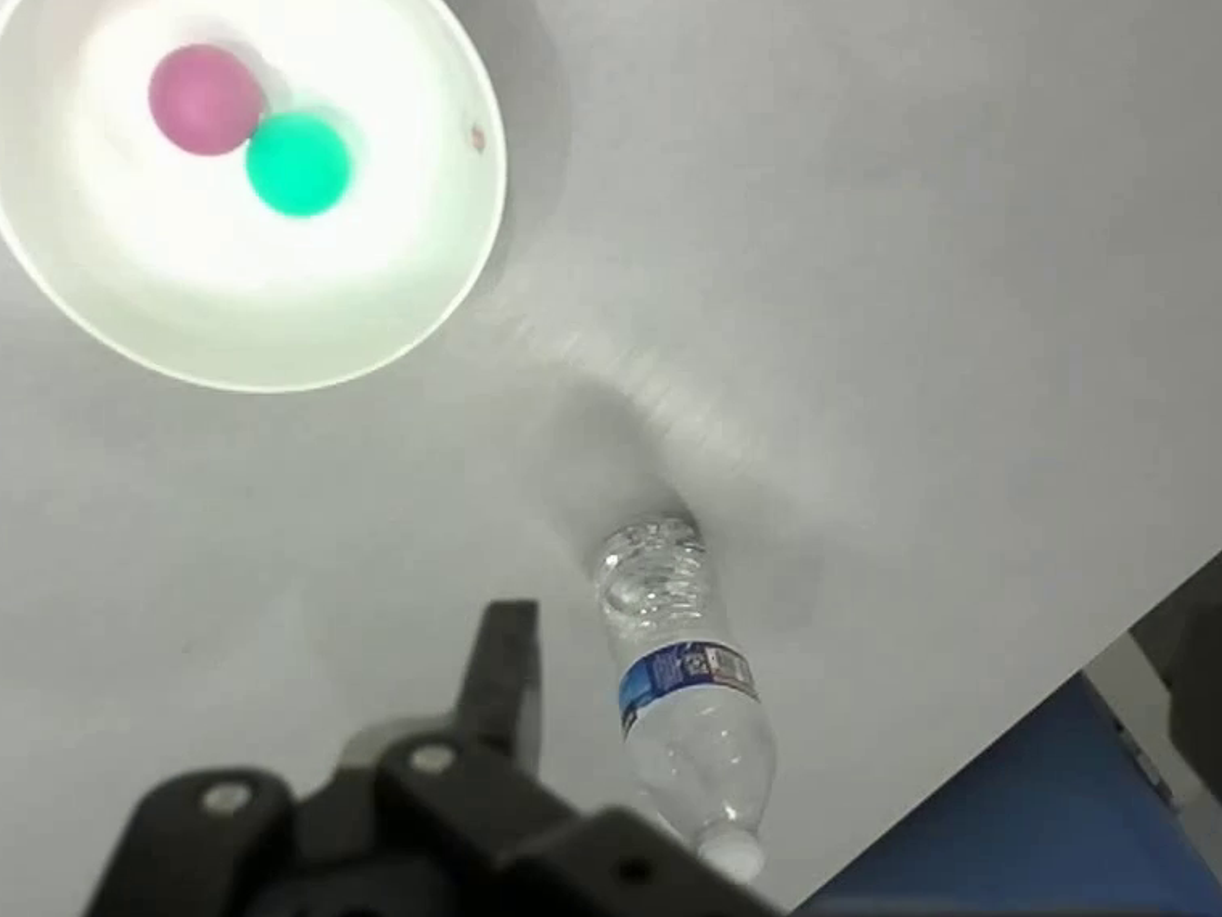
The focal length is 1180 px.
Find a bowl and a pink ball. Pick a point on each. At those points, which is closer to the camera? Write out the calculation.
Bowl: at (258, 298), depth ≈ 48.9 cm
Pink ball: at (208, 102), depth ≈ 43.3 cm
Depths: 43.3 < 48.9
Answer: pink ball
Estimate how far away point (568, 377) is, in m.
0.567
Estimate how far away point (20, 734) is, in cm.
63.7
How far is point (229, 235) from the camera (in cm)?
48.4
